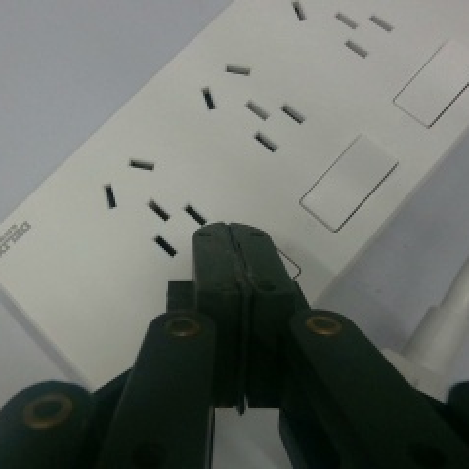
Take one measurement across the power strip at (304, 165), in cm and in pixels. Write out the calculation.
Physical span ≈ 8.5 cm
Edge pixels: (189, 43), (372, 236)
Apparent span = √((372 − 189)² + (236 − 43)²) = 266 px
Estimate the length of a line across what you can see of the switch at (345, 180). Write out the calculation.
Physical span ≈ 1.4 cm
Edge pixels: (330, 166), (366, 199)
Apparent span = √((366 − 330)² + (199 − 166)²) = 49 px
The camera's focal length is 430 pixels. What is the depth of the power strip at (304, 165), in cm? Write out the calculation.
Depth = focal length × physical span ÷ apparent span = 430 × 8.5 ÷ 266 = 13.7 cm
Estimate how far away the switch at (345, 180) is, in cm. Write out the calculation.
Depth = focal length × physical span ÷ apparent span = 430 × 1.4 ÷ 49 = 12.3 cm
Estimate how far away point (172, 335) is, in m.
0.070
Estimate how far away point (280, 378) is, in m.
0.077
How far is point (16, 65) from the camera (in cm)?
17.4
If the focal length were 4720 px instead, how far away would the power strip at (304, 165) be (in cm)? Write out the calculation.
Depth = focal length × physical span ÷ apparent span = 4720 × 8.5 ÷ 266 = 150.8 cm
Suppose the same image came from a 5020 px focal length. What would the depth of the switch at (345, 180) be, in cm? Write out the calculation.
Depth = focal length × physical span ÷ apparent span = 5020 × 1.4 ÷ 49 = 143.4 cm
